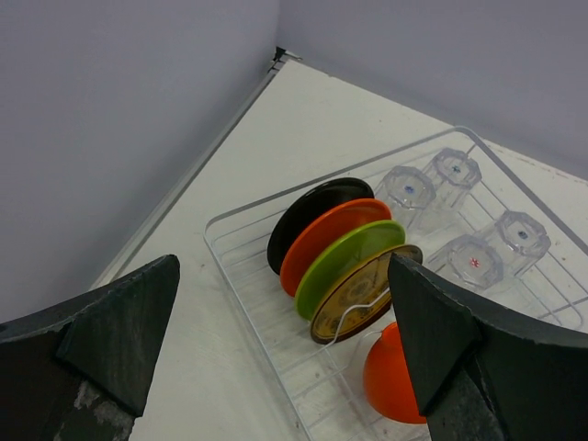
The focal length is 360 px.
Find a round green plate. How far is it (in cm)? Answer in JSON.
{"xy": [372, 238], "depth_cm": 36.9}
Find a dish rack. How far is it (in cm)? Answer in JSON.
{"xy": [319, 377], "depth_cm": 40.8}
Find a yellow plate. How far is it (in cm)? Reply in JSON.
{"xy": [360, 287], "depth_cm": 36.5}
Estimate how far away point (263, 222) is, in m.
0.51
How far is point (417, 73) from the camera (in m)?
0.66
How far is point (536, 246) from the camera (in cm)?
42.1
